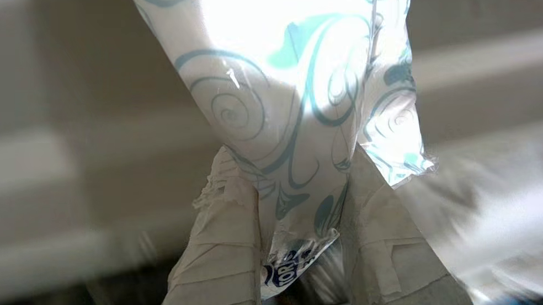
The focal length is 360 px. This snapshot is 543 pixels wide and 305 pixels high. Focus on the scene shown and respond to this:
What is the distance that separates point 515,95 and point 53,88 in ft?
0.96

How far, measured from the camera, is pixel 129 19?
0.26 m

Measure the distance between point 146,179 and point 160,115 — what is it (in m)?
0.04

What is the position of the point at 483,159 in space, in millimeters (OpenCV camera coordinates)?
(122, 4, 206)

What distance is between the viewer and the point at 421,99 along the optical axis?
0.730 ft

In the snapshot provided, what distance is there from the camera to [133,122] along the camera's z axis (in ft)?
0.70

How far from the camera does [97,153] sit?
0.669ft

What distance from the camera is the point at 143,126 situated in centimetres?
21.3

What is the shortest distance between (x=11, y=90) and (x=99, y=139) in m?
0.08

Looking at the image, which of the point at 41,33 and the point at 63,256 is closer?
the point at 63,256

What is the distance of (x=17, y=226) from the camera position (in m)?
0.19

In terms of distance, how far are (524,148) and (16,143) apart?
0.30 metres

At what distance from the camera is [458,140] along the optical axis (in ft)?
0.69

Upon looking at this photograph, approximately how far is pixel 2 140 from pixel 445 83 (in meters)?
0.28

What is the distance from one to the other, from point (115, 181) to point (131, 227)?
0.095 ft

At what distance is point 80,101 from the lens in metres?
0.22

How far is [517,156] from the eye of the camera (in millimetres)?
207

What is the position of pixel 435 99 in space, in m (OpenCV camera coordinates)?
(0.101, -0.033, 0.222)

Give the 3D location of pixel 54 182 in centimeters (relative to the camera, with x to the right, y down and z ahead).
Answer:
(-12.2, 1.7, 19.6)
